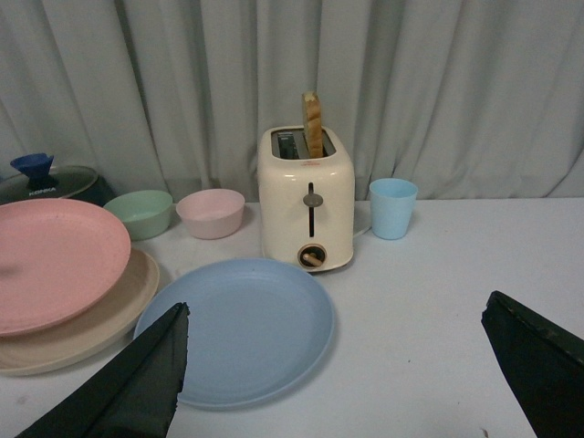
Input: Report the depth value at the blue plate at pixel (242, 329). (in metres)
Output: 0.439
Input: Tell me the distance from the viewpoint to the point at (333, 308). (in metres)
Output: 0.475
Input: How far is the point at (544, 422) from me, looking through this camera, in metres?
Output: 0.080
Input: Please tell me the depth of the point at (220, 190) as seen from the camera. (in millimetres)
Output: 685
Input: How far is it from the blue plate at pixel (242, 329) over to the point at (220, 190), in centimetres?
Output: 32.0
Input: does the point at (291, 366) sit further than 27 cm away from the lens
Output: yes
